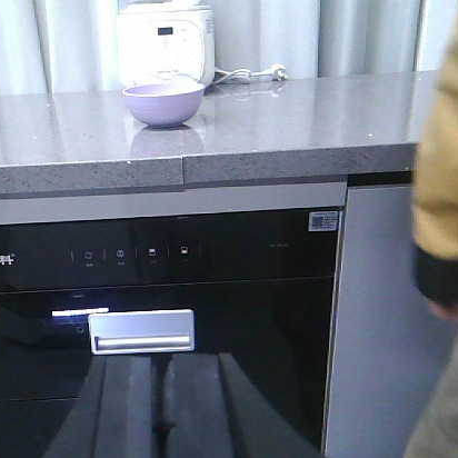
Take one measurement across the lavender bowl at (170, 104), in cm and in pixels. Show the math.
True size ~ 11.6 cm
Endpoints: (128, 108), (200, 102)
Size in pixels = sqrt((200 - 128)**2 + (108 - 102)**2) = 72 px
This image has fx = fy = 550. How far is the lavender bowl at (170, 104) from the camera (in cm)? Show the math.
Distance = focal length * true size / size in pixels = 550 * 11.6 / 72 = 88.6 cm
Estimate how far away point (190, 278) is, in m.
0.835
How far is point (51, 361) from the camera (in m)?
0.897
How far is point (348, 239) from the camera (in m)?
0.804
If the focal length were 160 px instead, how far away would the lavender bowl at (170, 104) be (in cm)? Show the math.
Distance = focal length * true size / size in pixels = 160 * 11.6 / 72 = 25.8 cm
